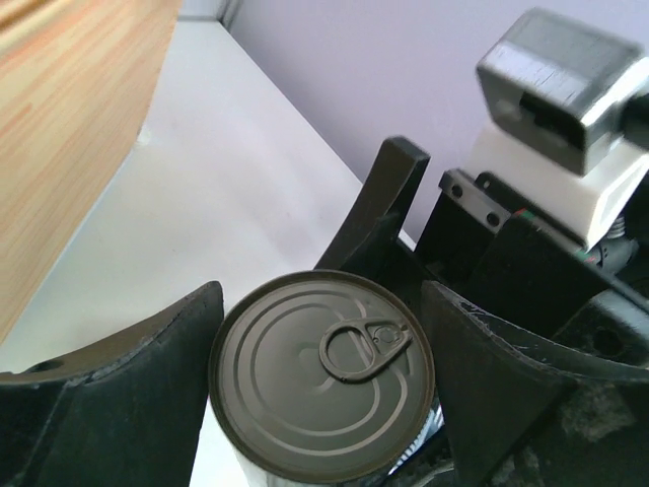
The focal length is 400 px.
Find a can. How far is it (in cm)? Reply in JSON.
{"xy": [322, 374], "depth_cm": 12.6}
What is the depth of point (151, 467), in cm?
8.9
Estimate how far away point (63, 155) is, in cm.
28.3
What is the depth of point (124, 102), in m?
0.40
